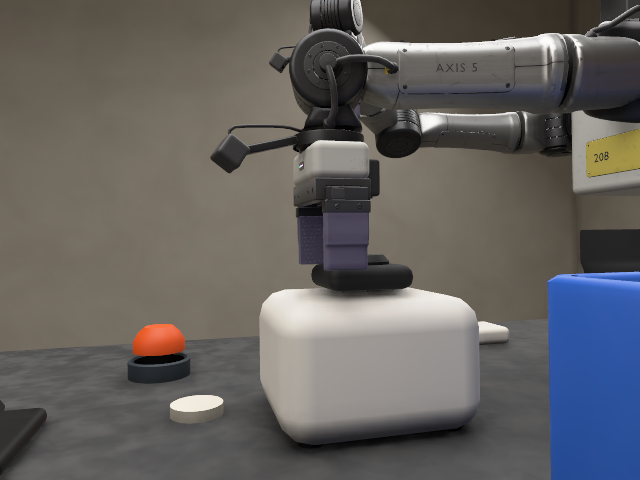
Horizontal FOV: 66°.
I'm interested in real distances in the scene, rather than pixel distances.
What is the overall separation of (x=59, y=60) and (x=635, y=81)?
2.773 metres

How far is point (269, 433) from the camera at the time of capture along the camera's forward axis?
47.8 centimetres

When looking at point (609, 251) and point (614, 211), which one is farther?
point (614, 211)

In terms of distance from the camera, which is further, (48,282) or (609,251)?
(48,282)

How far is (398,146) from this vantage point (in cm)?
107.6

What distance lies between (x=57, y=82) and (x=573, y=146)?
98.51 inches

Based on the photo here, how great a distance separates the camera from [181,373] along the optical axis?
677mm

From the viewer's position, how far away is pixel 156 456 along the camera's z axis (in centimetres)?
42.9

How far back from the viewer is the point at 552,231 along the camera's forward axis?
3.289 m

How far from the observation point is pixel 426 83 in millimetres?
460

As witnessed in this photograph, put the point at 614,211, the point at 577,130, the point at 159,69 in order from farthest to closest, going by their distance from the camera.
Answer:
the point at 614,211, the point at 159,69, the point at 577,130

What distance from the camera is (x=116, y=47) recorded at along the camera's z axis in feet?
8.617

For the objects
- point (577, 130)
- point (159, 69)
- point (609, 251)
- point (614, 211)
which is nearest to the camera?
point (609, 251)

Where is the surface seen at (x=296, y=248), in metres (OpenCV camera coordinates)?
(-0.136, 0.049, 2.858)

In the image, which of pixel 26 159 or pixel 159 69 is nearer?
pixel 26 159

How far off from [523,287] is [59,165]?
9.326ft

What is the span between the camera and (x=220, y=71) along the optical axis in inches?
108.66

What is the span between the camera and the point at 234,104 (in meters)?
2.778

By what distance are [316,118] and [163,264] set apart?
2.388 metres

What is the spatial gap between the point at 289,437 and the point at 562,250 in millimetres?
3286

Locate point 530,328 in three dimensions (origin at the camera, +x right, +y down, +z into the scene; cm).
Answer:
(43.5, 18.3, 102.3)

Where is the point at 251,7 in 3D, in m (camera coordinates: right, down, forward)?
(-0.388, -1.318, 2.806)

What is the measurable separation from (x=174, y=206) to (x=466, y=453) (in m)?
2.472
